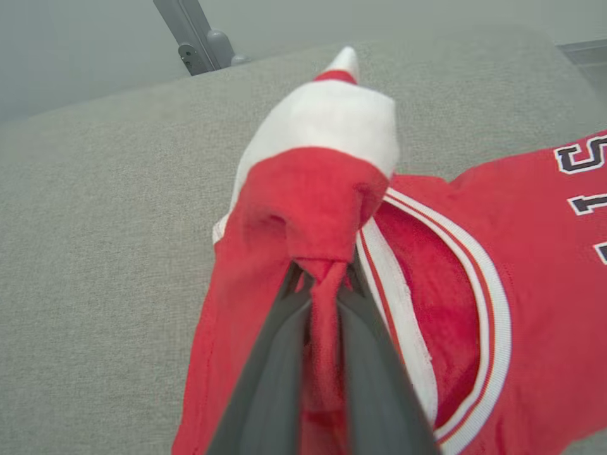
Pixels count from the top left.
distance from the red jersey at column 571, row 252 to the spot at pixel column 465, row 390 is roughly 10.1 centimetres
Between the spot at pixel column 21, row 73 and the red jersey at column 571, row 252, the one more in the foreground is the red jersey at column 571, row 252.
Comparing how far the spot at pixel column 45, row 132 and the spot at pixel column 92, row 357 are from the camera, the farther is the spot at pixel column 45, row 132.
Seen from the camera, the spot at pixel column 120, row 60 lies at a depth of 62.8 centimetres.
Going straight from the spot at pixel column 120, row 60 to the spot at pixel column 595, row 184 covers 77.7 centimetres.
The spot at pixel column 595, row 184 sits 19.3 centimetres from the camera.
